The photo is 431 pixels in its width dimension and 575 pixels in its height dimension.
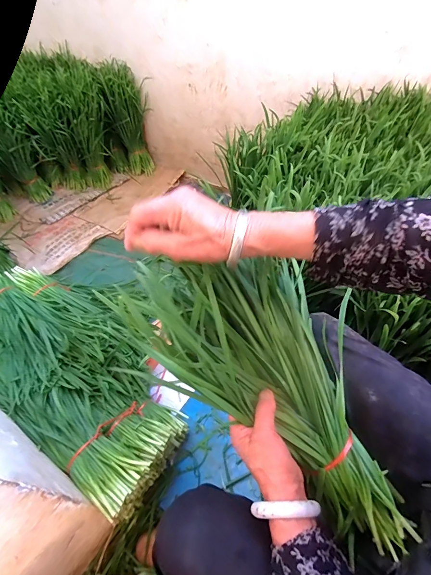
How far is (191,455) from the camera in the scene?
2.542 ft

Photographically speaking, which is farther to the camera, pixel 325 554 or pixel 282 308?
pixel 282 308

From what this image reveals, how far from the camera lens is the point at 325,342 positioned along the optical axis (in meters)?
0.448

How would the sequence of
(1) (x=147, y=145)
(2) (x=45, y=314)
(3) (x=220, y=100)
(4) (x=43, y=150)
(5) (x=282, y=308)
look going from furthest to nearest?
(1) (x=147, y=145) → (4) (x=43, y=150) → (3) (x=220, y=100) → (2) (x=45, y=314) → (5) (x=282, y=308)

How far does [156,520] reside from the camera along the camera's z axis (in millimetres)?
714

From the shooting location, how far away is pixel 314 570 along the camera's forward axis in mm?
275

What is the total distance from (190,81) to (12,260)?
3.485ft

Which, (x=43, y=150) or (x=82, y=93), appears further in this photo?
(x=43, y=150)

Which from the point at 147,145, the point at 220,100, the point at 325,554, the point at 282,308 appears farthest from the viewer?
the point at 147,145

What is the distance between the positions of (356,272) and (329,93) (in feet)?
3.095

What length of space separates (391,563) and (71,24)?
205.4cm

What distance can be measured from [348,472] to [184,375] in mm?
245

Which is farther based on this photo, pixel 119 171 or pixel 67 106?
pixel 119 171

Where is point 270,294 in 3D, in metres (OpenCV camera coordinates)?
(0.072, 0.010, 0.403)

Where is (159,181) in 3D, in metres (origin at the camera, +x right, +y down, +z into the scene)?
(-0.302, -0.571, 1.664)

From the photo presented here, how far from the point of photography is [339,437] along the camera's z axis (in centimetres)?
39.5

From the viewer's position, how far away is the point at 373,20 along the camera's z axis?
2.739 feet

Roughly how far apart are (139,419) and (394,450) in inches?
20.94

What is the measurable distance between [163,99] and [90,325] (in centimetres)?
113.2

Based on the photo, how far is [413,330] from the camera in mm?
516

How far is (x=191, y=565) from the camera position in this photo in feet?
0.992

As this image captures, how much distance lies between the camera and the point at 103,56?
1471 millimetres

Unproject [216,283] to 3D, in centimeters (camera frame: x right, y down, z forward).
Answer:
(0.1, -0.5, 37.3)
